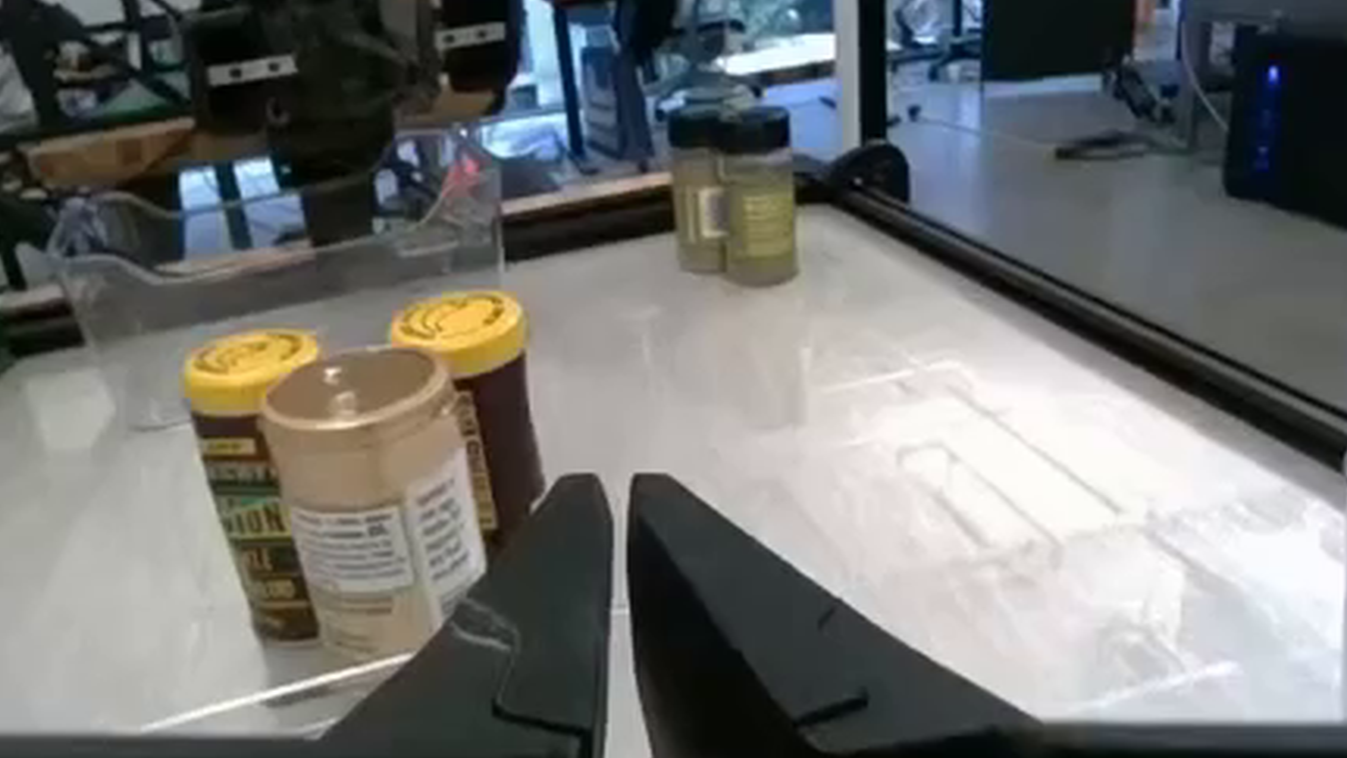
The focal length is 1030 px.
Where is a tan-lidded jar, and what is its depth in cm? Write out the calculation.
Pixel: (364, 440)
Endpoints: (289, 525), (467, 477)
Span in the image = sqrt((467 - 289)^2 + (525 - 477)^2) = 184 px
Real span: about 5.5 cm
Depth = focal length * real span / span in the image = 1030 * 5.5 / 184 = 30.8 cm
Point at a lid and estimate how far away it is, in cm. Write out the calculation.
Pixel: (468, 324)
Endpoints: (390, 335), (524, 335)
Span in the image = 524 - 390 = 134 px
Real span: about 4.7 cm
Depth = focal length * real span / span in the image = 1030 * 4.7 / 134 = 36.1 cm
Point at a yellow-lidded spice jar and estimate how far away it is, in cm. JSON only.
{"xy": [233, 371], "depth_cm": 34.2}
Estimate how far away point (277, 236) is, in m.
0.612
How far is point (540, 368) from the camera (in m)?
0.585
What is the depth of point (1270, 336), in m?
2.215
